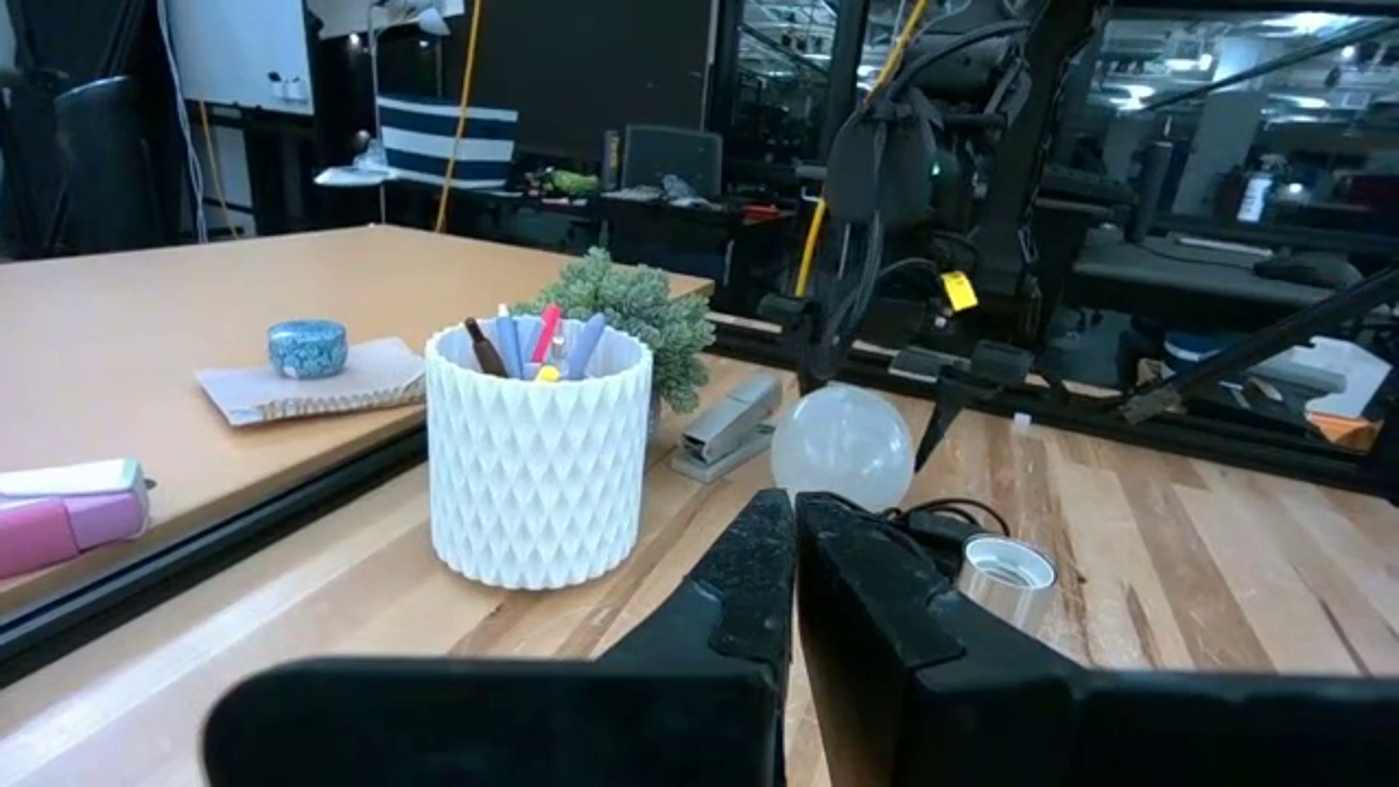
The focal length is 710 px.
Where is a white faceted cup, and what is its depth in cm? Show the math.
Location: (536, 444)
Edges: (430, 457), (644, 460)
Apparent size = √((644 − 430)² + (460 − 457)²) = 214 px
Physical size ≈ 11.0 cm
Depth = focal length × physical size ÷ apparent size = 710 × 11.0 ÷ 214 = 36.5 cm
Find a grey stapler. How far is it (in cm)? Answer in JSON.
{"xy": [726, 438], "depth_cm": 53.1}
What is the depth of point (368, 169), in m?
2.425
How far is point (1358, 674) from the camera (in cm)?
38.3
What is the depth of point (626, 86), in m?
3.368
